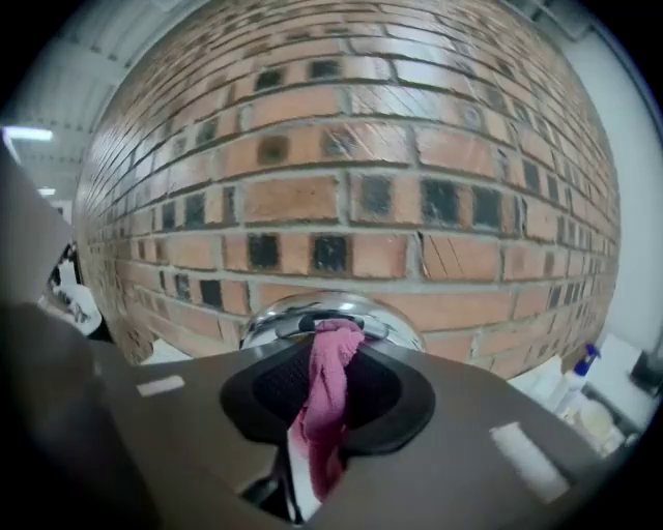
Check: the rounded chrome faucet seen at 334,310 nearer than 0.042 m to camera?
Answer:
no
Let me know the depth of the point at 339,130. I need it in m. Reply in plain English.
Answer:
From the lens, the point at 339,130 is about 0.135 m away.
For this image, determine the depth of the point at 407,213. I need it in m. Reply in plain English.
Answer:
The distance between the lens and the point at 407,213 is 0.144 m.
